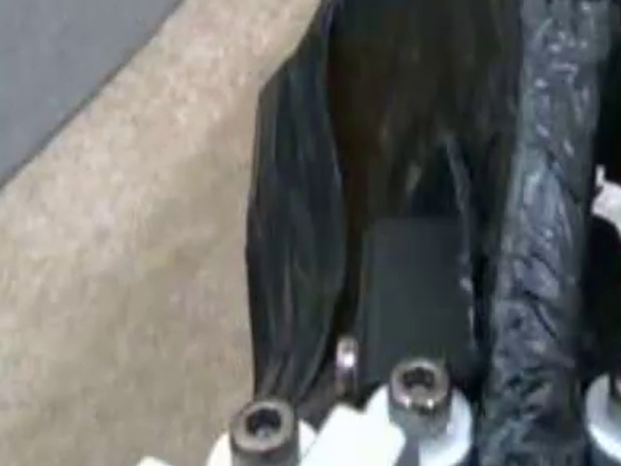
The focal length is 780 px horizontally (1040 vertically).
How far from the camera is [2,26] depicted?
0.492 meters

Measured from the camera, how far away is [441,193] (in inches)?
5.28

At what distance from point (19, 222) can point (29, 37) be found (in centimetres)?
9.4

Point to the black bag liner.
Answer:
[535, 155]

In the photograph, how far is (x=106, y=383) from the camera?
0.491m

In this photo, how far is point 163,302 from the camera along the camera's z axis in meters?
0.518

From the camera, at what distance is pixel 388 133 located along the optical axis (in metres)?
0.157

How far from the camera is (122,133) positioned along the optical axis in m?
0.580

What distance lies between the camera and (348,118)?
0.567ft

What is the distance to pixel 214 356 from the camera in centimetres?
50.0

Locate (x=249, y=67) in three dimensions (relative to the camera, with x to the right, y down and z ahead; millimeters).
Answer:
(-45, -97, 614)

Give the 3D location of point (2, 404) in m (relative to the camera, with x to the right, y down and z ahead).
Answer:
(-0.178, 0.075, 0.484)

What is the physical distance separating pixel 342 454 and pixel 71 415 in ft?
1.390

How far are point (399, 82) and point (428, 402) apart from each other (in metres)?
0.071
